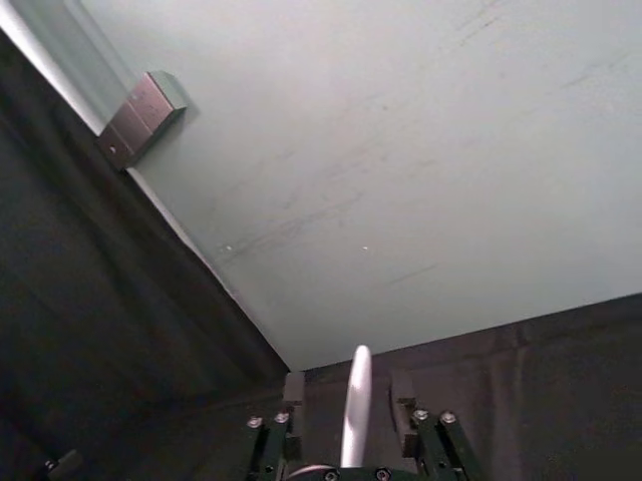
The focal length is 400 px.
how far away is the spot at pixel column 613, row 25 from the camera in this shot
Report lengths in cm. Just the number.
49.2
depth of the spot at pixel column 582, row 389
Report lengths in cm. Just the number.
29.5
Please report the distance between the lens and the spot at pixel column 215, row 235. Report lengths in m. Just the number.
0.960
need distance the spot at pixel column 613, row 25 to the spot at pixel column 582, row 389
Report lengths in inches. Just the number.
18.2
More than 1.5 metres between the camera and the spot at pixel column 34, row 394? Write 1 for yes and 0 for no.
0
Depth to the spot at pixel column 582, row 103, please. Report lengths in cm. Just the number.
53.9
